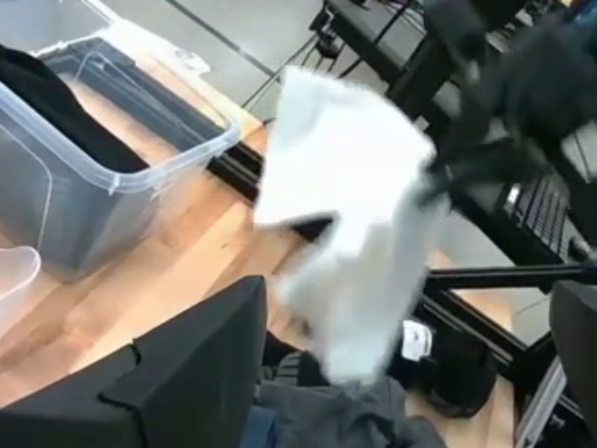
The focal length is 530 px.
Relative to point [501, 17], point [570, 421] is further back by 21.9 cm.
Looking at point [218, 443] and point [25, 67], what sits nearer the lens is point [218, 443].
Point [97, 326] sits 50.3 cm from the camera.
